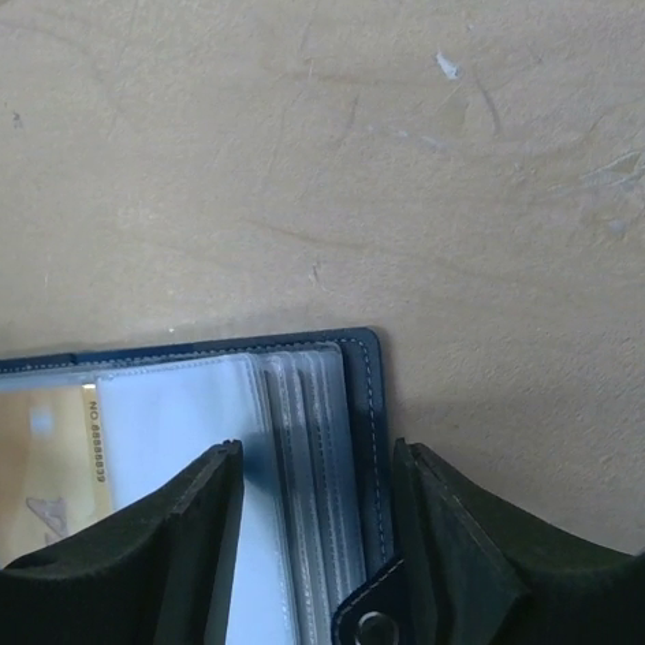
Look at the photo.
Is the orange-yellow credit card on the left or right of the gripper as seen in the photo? left
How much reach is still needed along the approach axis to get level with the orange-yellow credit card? approximately 3.7 cm
